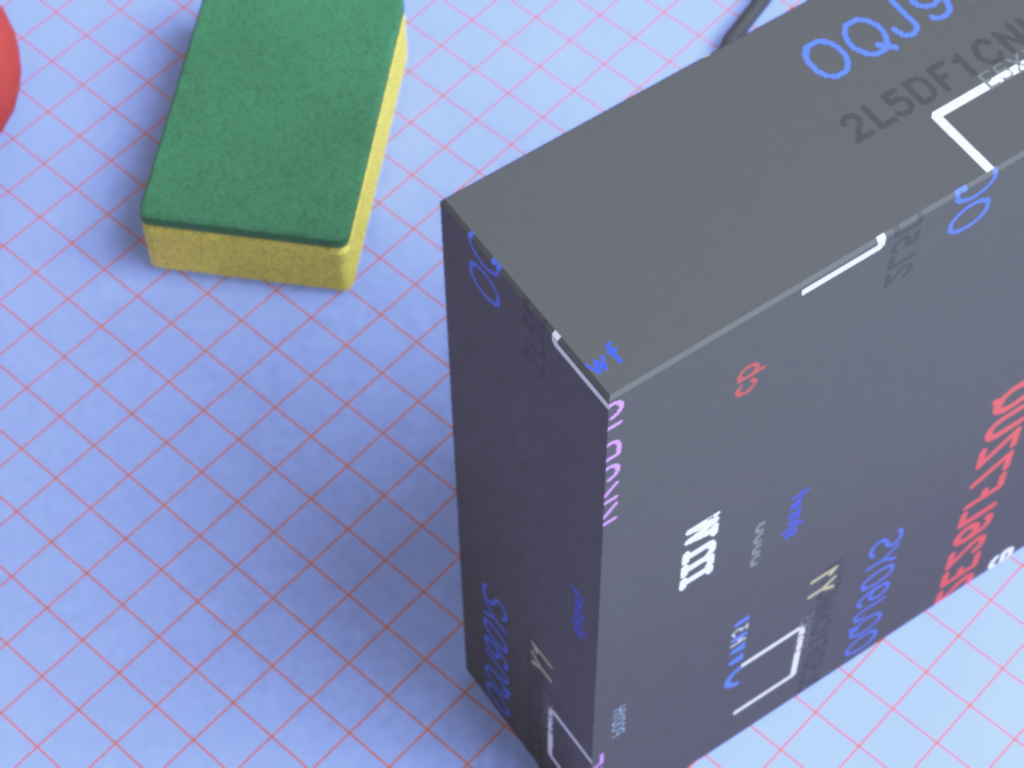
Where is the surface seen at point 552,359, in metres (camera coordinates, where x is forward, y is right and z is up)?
(0.473, 0.008, 0.005)

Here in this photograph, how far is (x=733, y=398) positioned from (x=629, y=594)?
6.5 centimetres

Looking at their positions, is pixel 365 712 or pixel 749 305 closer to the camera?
pixel 749 305

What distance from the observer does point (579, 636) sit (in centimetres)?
55.3

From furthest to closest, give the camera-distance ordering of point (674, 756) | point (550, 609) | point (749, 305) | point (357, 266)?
point (357, 266) > point (674, 756) > point (550, 609) > point (749, 305)

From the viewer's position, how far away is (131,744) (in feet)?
2.142

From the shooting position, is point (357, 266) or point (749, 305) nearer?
point (749, 305)

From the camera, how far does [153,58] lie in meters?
0.786

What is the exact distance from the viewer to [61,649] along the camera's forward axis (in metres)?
0.669

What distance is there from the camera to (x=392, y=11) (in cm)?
75.8

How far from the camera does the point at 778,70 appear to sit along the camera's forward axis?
19.69 inches

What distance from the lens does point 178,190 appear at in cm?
72.0

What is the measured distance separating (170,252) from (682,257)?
291 millimetres

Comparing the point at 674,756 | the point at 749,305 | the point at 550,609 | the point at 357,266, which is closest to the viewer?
the point at 749,305

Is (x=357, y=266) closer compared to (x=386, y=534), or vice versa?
(x=386, y=534)

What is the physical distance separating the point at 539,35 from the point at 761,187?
1.045ft

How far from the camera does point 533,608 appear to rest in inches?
22.61

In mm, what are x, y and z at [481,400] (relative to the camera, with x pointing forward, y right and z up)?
(527, -7, -4)

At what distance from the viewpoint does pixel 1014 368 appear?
1.883 ft

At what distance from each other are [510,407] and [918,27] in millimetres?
119

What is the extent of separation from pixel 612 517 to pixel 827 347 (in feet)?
0.189

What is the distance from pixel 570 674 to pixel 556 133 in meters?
0.244

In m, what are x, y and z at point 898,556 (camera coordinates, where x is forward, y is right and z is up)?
(0.624, 0.101, -0.045)
